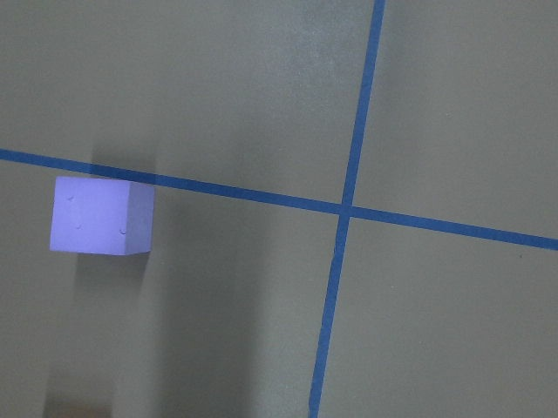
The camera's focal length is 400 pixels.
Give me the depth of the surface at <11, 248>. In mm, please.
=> 381 millimeters
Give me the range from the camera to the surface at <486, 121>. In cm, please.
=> 37.7 centimeters
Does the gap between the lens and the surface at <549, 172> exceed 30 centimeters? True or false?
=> True
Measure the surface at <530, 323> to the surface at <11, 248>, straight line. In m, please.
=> 0.490 meters
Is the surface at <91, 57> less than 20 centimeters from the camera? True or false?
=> False
